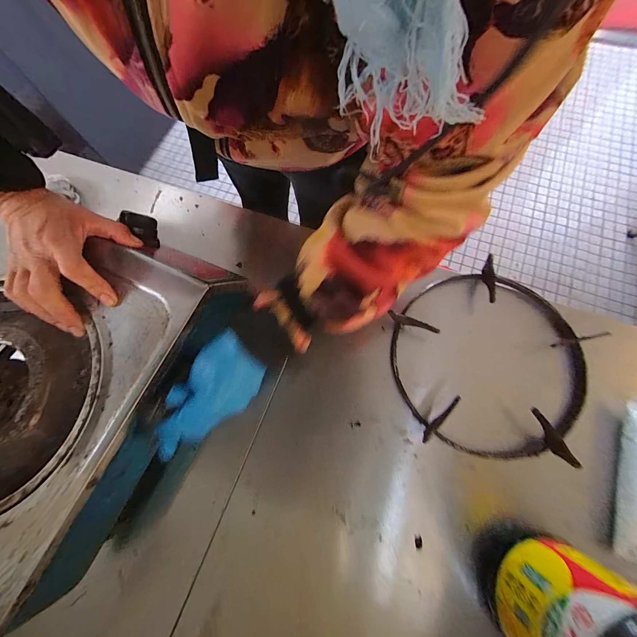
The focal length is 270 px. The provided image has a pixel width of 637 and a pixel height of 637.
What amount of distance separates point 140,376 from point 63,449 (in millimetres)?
85

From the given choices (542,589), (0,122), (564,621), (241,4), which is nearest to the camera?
(241,4)

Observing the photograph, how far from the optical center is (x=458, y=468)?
30.9 cm

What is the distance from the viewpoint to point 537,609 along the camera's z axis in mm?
209

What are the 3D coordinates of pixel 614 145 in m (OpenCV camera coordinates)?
(1.393, -0.815, 1.261)

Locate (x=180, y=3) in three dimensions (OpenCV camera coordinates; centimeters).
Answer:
(-6.6, -15.1, 12.9)

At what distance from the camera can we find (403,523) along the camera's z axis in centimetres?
29.6

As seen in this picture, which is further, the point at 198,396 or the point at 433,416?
the point at 433,416

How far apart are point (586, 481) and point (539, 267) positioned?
1.110m

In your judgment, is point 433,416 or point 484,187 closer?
point 484,187

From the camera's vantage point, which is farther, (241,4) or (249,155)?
(249,155)

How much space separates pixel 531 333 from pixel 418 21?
0.384 meters

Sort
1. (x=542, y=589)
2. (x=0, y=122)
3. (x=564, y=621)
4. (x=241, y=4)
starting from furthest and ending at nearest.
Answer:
(x=0, y=122), (x=542, y=589), (x=564, y=621), (x=241, y=4)

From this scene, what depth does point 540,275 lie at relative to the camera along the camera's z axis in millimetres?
1096

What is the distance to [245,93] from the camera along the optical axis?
7.09 inches

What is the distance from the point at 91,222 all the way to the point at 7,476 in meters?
0.248

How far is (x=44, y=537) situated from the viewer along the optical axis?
0.214 meters

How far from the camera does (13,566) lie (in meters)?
0.210

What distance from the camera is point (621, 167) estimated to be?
3.912ft

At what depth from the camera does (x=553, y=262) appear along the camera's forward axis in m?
1.108

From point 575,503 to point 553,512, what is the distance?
2.5 cm

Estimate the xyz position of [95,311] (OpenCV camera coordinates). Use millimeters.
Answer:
(-225, -7, 270)

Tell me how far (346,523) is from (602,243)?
4.975ft
